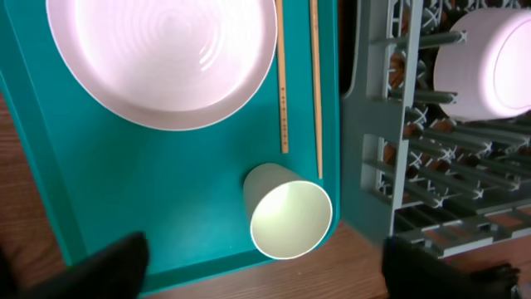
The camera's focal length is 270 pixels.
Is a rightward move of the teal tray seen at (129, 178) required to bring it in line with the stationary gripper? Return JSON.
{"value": true}
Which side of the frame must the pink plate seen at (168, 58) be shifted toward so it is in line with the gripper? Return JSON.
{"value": "right"}
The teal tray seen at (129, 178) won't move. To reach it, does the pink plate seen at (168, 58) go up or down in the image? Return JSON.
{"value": "down"}
